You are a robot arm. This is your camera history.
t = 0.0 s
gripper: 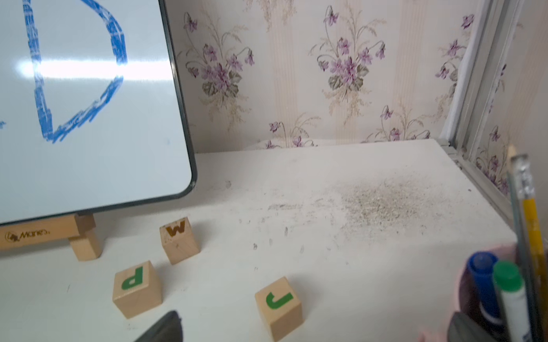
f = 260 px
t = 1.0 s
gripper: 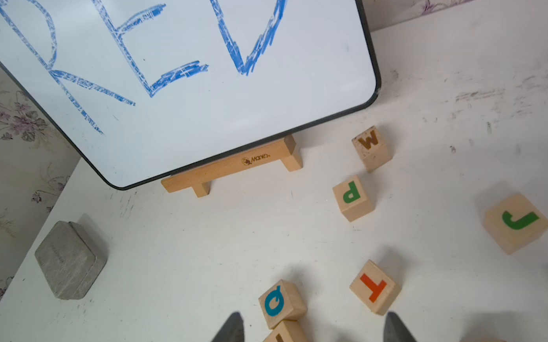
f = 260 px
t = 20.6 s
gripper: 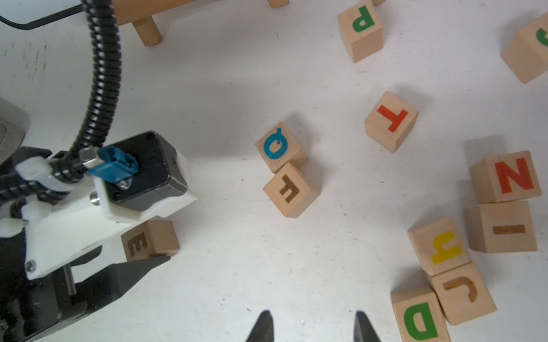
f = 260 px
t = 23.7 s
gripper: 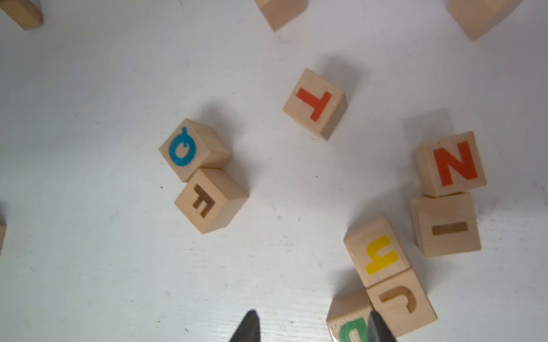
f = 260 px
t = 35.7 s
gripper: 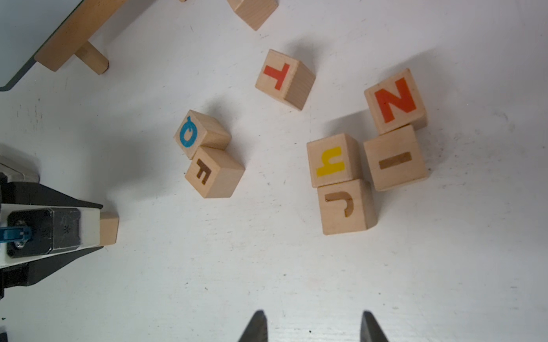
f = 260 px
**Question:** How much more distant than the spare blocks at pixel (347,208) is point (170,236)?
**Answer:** 131 mm.

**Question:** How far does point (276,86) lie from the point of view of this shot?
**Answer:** 195 mm or so.

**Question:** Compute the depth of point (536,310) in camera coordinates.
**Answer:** Maybe 124 mm.

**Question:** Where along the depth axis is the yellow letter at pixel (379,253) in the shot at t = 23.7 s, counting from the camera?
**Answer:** Approximately 144 mm.

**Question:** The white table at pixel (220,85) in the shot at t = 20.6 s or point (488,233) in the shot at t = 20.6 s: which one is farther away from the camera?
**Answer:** That would be the white table at pixel (220,85) in the shot at t = 20.6 s.

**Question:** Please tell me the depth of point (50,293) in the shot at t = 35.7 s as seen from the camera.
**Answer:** Estimated at 413 mm.

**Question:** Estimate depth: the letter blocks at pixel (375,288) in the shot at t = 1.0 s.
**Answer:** It's roughly 204 mm from the lens.

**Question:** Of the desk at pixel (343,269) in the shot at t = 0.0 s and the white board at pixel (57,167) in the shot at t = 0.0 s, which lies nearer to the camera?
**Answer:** The desk is nearer.

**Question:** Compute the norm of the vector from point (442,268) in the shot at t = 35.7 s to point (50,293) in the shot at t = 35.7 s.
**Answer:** My estimate is 496 mm.

